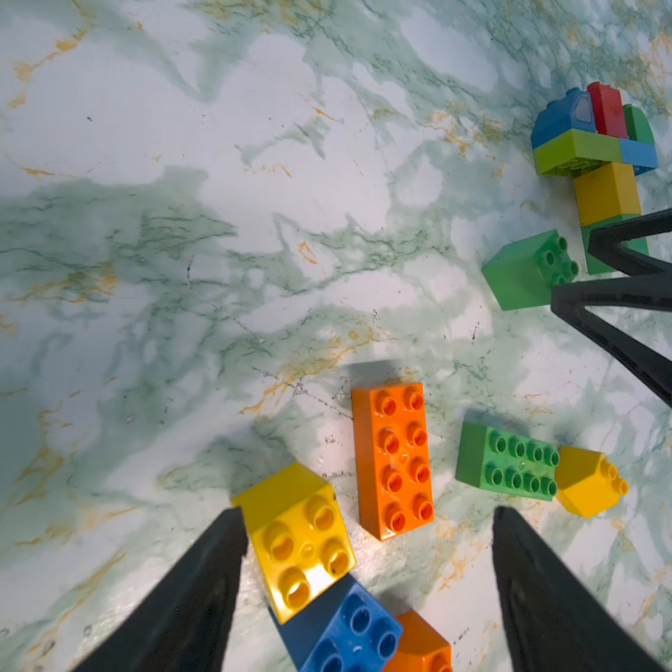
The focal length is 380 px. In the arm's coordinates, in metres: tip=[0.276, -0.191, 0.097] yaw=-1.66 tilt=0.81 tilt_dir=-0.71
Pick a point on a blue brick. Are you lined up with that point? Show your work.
Blue brick: pixel (348, 635)
Going straight down, the gripper lands at: (260, 466)
Error right in the picture ≈ 0.023 m
Error up in the picture ≈ -0.052 m
Picture right, in the arm's axes = (cos(yaw), sin(yaw)) = (cos(-1.66), sin(-1.66)) = (-0.089, -0.996)
Picture up, in the arm's axes = (-sin(yaw), cos(yaw)) = (0.996, -0.089)
Move = error right * picture right + error up * picture up = 0.023 * (-0.089, -0.996) + (-0.052) * (0.996, -0.089) = (-0.054, -0.018) m
Goal = tip + move = (0.276, -0.191) + (-0.054, -0.018) = (0.222, -0.209) m
Length of the move = sqrt((-0.054)^2 + (-0.018)^2) = 0.057 m
Lined up (within 0.02 m)? 0.057 >= 0.02, so no
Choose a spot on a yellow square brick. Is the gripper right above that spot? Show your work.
Yellow square brick: pixel (301, 541)
Going straight down, the gripper lands at: (260, 466)
Error right in the picture ≈ 0.004 m
Error up in the picture ≈ -0.018 m
Picture right, in the arm's axes = (cos(yaw), sin(yaw)) = (cos(-1.66), sin(-1.66)) = (-0.089, -0.996)
Picture up, in the arm's axes = (-sin(yaw), cos(yaw)) = (0.996, -0.089)
Move = error right * picture right + error up * picture up = 0.004 * (-0.089, -0.996) + (-0.018) * (0.996, -0.089) = (-0.018, -0.002) m
Goal = tip + move = (0.276, -0.191) + (-0.018, -0.002) = (0.258, -0.193) m
Length of the move = sqrt((-0.018)^2 + (-0.002)^2) = 0.018 m
Lined up (within 0.02 m)? 0.018 < 0.02, so yes
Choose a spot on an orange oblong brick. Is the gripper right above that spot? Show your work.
Orange oblong brick: pixel (392, 459)
Going straight down, the gripper lands at: (260, 466)
Error right in the picture ≈ 0.057 m
Error up in the picture ≈ 0.001 m
Picture right, in the arm's axes = (cos(yaw), sin(yaw)) = (cos(-1.66), sin(-1.66)) = (-0.089, -0.996)
Picture up, in the arm's axes = (-sin(yaw), cos(yaw)) = (0.996, -0.089)
Move = error right * picture right + error up * picture up = 0.057 * (-0.089, -0.996) + 0.001 * (0.996, -0.089) = (-0.004, -0.057) m
Goal = tip + move = (0.276, -0.191) + (-0.004, -0.057) = (0.272, -0.248) m
Length of the move = sqrt((-0.004)^2 + (-0.057)^2) = 0.057 m
Lined up (within 0.02 m)? 0.057 >= 0.02, so no
